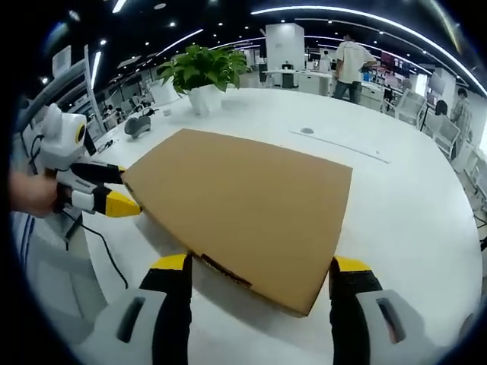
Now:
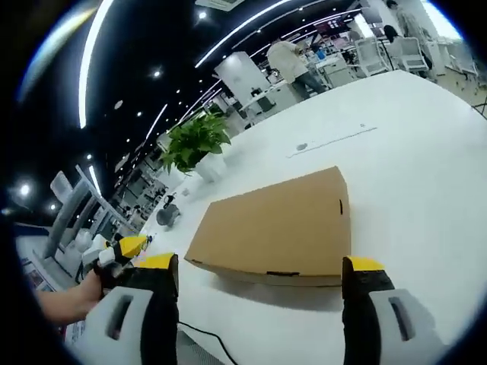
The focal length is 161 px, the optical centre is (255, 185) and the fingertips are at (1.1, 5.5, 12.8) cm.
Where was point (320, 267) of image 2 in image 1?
[279, 287]
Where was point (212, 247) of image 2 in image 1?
[153, 178]
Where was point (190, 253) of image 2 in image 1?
[127, 173]
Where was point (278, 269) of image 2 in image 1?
[219, 260]
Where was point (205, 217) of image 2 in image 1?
[168, 139]
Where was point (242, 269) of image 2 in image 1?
[172, 231]
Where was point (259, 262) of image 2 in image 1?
[200, 233]
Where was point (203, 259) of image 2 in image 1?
[136, 189]
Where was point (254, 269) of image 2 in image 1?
[187, 241]
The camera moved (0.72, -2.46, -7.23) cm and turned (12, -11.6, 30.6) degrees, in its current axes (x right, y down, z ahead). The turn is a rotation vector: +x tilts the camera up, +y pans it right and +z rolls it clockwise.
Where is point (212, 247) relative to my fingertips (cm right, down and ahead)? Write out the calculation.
Match in image 1: (153, 178)
Lens distortion: too large to triangulate
Depth ≈ 25.6 cm
Right of the camera ≈ -7.4 cm
Down from the camera ≈ 10.7 cm
From the fingertips = (right, down, depth) − fingertips = (-7.4, 10.7, 25.6) − (1.1, 5.5, 12.8) = (-8.5, 5.2, 12.8) cm
Between the fingers? no
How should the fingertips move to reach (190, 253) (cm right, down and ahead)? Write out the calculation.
Match in image 1: (127, 173)
Lens distortion: too large to triangulate
Depth ≈ 28.4 cm
Right of the camera ≈ -13.1 cm
Down from the camera ≈ 13.7 cm
From the fingertips = (right, down, depth) − fingertips = (-13.1, 13.7, 28.4) − (1.1, 5.5, 12.8) = (-14.2, 8.2, 15.6) cm
Between the fingers? no
